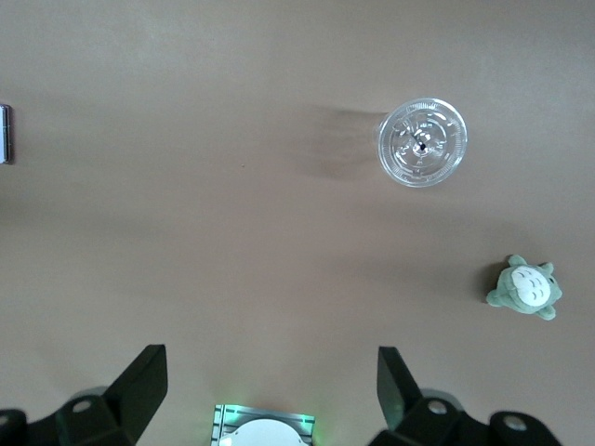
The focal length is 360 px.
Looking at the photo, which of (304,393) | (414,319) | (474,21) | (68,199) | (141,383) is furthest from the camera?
(304,393)

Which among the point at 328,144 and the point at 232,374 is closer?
the point at 328,144

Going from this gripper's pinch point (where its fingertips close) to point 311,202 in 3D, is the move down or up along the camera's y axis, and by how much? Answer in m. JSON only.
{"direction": "up", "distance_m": 0.095}

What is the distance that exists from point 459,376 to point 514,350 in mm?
110

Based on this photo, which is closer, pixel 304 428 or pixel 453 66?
pixel 453 66

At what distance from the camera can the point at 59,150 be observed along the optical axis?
0.543 meters

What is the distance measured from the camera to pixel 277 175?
554 millimetres

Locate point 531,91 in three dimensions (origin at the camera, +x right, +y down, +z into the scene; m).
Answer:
(0.335, -0.193, 0.516)

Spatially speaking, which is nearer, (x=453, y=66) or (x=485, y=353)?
(x=453, y=66)

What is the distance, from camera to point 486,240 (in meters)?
0.588

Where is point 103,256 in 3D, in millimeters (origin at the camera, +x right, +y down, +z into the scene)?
(-328, 54, 597)

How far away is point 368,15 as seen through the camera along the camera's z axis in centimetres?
48.6

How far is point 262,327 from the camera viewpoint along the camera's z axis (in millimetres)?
640

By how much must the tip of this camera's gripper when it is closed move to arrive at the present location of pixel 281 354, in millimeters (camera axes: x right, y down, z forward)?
(-23, 179, 494)

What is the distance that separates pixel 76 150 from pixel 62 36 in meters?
0.155

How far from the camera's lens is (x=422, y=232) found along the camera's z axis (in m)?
0.584

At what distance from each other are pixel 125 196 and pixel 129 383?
1.660ft

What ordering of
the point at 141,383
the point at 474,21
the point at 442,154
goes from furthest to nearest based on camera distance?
the point at 474,21
the point at 442,154
the point at 141,383

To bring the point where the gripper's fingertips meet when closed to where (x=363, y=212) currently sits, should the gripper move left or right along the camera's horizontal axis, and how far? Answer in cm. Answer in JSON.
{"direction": "right", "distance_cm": 11.3}

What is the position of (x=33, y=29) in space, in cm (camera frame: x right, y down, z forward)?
(-36.7, -26.9, 49.1)

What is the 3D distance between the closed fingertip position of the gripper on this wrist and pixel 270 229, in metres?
0.423

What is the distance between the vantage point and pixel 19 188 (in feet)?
1.839

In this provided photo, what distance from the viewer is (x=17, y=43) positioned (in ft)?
1.628

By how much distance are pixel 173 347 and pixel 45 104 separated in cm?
44.4

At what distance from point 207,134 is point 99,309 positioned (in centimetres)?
36.9

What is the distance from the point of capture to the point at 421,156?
0.402 meters

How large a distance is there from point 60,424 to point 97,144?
0.532m
